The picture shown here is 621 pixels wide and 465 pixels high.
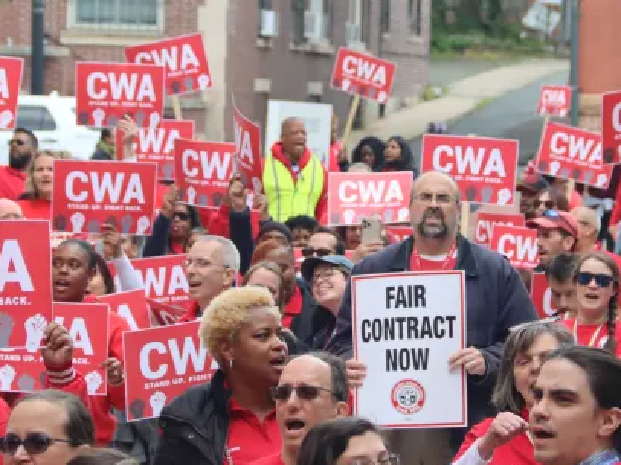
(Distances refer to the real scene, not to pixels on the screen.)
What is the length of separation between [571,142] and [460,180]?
2021 millimetres

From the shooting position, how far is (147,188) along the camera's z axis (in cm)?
1325

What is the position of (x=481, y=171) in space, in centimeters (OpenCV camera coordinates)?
(128, -46, 1560)

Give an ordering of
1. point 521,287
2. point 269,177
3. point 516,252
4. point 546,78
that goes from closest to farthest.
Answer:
1. point 521,287
2. point 516,252
3. point 269,177
4. point 546,78

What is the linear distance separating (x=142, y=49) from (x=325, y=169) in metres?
2.24

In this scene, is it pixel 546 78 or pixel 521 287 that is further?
pixel 546 78

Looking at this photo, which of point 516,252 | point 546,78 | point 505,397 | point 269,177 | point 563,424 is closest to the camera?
point 563,424

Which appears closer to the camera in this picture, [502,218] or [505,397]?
[505,397]

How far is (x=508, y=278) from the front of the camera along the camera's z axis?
377 inches

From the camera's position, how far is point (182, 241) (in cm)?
1458

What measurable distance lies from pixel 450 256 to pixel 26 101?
2006cm

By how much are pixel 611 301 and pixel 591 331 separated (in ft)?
0.74

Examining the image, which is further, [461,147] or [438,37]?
[438,37]

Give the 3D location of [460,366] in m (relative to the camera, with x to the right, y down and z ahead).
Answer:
(0.61, 0.54, 8.46)

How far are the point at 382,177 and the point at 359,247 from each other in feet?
4.70

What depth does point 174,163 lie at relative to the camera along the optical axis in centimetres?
1586

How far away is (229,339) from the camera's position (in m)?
7.48

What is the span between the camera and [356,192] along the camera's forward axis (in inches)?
632

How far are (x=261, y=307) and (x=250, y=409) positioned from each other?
1.21 feet

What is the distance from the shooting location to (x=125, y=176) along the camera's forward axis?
1313 cm

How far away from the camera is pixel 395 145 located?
716 inches

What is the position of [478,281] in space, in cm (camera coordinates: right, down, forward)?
(77, 22, 952)

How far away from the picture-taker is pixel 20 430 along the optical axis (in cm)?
600
